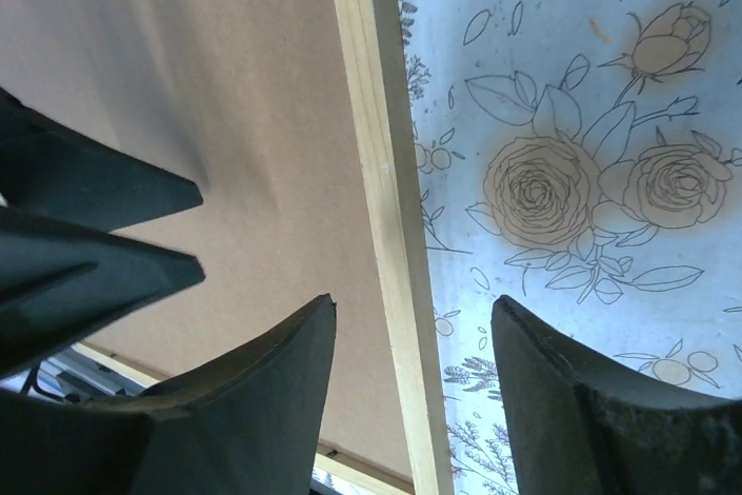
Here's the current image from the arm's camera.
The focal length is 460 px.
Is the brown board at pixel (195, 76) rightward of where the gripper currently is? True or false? false
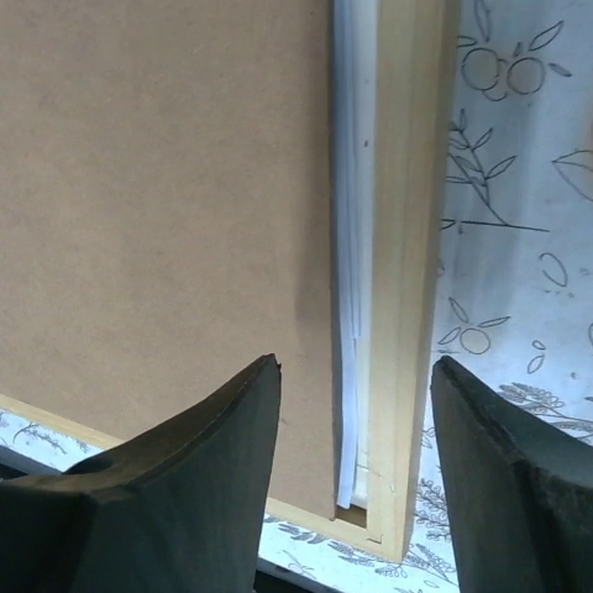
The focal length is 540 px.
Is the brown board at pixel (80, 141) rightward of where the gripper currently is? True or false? false
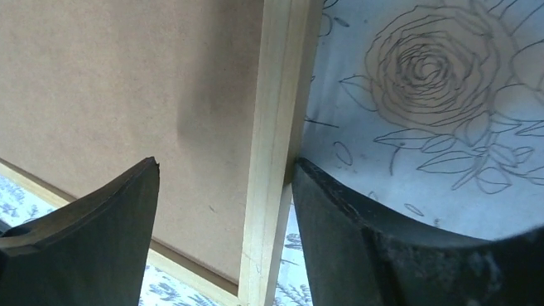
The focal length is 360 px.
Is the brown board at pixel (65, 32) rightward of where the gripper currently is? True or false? false
